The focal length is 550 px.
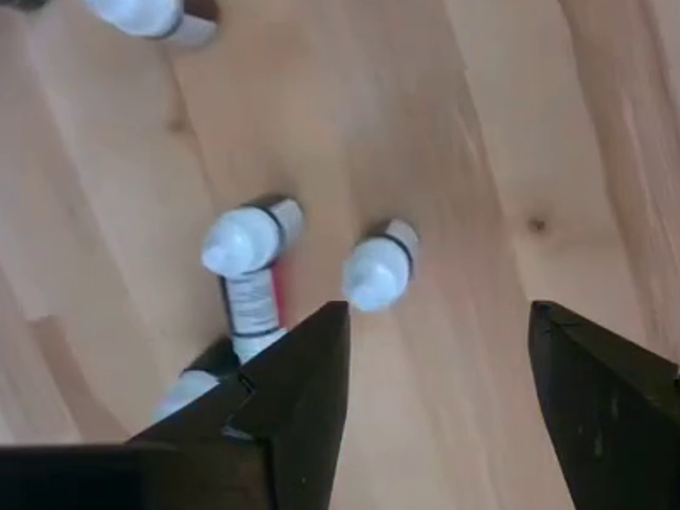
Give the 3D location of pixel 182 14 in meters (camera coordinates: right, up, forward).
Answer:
(-0.043, 0.066, 0.154)

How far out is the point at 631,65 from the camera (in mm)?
150

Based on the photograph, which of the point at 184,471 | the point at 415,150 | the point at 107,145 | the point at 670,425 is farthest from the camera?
the point at 107,145

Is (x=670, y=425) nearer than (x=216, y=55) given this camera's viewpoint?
Yes

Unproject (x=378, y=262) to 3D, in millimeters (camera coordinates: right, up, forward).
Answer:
(10, -2, 144)

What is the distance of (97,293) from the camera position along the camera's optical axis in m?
0.209

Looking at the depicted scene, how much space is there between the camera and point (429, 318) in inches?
7.25

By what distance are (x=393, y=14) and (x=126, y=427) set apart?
179 mm

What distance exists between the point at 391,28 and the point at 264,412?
0.132 m

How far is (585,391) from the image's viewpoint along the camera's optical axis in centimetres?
8.3

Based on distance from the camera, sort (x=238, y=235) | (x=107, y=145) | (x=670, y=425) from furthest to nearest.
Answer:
1. (x=107, y=145)
2. (x=238, y=235)
3. (x=670, y=425)

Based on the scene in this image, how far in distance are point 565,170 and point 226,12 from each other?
0.115 m

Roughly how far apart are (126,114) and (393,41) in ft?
0.299

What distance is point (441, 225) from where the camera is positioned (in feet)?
0.573

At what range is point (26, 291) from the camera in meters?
0.215

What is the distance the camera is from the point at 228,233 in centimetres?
14.7

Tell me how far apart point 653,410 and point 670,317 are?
121 mm

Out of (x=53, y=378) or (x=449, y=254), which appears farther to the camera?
(x=53, y=378)

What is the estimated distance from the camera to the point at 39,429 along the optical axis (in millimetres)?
231

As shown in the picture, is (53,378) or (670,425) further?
(53,378)

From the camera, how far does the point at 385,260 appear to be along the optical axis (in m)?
0.145

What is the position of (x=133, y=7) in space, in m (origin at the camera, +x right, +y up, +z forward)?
(-0.050, 0.060, 0.138)
